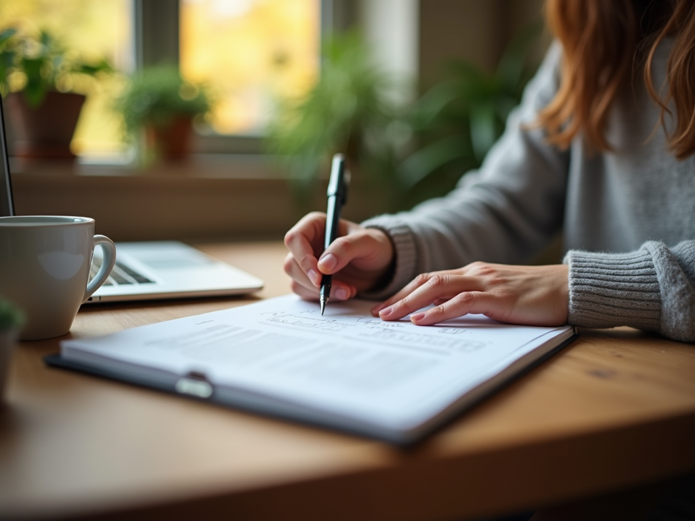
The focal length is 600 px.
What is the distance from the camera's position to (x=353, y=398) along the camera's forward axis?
35 centimetres

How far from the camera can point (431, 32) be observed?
164 cm

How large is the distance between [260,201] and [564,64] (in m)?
0.77

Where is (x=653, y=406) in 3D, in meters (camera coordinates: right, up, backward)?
(0.20, -0.10, -0.39)

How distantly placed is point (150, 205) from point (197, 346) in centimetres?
95

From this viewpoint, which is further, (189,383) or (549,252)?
(549,252)

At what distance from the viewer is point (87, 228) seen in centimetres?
52

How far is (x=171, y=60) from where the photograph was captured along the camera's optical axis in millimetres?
1538

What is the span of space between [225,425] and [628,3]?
81 cm

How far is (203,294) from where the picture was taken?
0.71 m

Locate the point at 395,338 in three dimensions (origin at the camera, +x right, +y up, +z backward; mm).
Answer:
(40, -66, -501)

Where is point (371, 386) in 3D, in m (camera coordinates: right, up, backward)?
(0.02, -0.08, -0.38)

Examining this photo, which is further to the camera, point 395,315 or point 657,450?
point 395,315

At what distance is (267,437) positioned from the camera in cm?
34

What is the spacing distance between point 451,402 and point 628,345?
0.28 m

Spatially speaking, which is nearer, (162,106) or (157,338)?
(157,338)

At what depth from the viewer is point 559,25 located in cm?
90

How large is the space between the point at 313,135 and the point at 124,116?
45 cm

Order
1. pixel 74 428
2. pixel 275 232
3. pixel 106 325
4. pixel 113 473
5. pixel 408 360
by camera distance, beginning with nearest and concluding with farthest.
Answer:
pixel 113 473 < pixel 74 428 < pixel 408 360 < pixel 106 325 < pixel 275 232

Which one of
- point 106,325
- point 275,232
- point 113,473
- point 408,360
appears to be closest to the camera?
point 113,473

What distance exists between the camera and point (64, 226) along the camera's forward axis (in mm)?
500

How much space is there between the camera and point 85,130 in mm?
1477

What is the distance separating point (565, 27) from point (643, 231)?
1.07 feet
